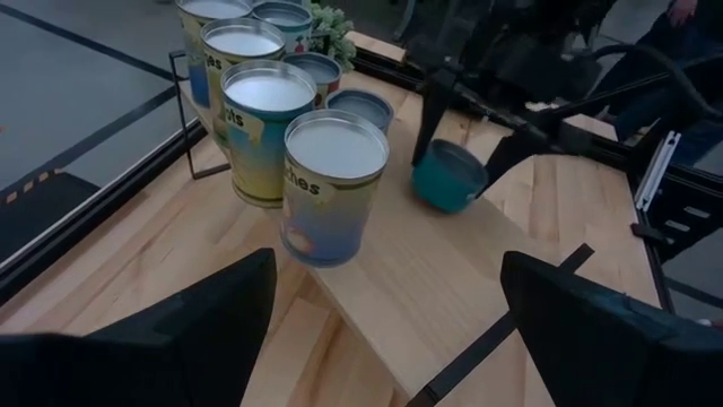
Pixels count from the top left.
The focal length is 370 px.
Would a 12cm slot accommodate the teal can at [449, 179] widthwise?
Yes
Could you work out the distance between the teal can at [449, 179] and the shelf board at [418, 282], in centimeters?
They're about 9.6cm apart.
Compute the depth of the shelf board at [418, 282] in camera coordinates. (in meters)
About 0.296m from the camera.
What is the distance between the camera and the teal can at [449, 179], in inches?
Its depth is about 12.8in.
